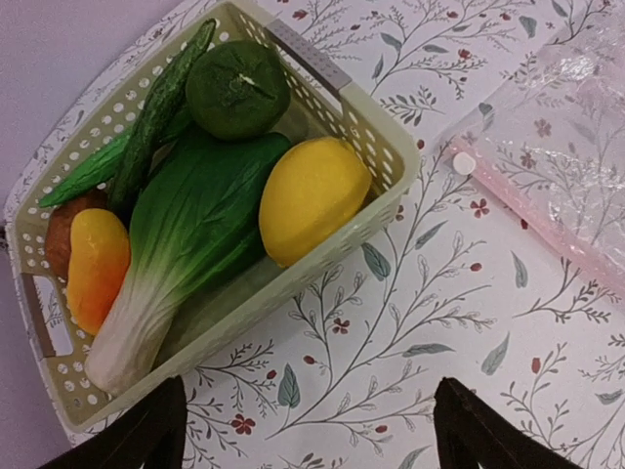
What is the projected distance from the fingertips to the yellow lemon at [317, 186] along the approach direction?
approx. 0.108 m
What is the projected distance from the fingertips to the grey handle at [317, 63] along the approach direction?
approx. 0.134 m
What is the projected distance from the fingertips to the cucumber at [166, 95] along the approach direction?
approx. 0.172 m
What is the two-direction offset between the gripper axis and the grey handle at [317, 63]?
0.004 m right / 0.098 m up
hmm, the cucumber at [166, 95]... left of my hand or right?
left
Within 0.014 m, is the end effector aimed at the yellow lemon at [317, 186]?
no
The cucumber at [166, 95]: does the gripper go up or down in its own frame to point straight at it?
up
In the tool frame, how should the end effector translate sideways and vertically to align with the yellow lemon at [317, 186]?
0.004 m right / 0.032 m up
